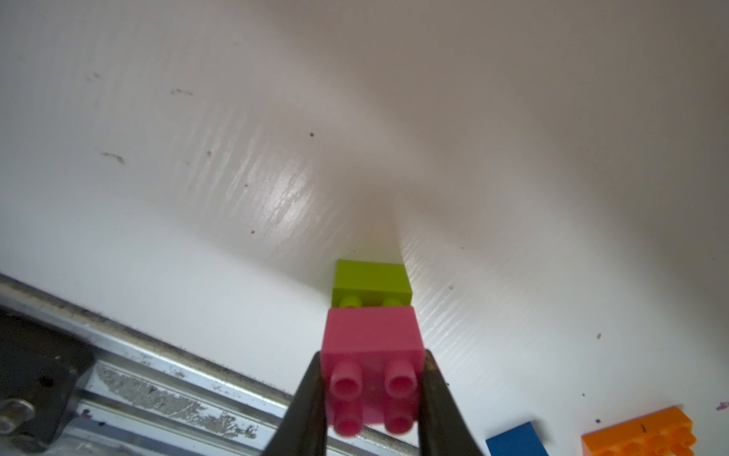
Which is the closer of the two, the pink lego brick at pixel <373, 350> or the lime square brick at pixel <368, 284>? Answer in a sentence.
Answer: Comparing the pink lego brick at pixel <373, 350> with the lime square brick at pixel <368, 284>, the nearer to the camera is the pink lego brick.
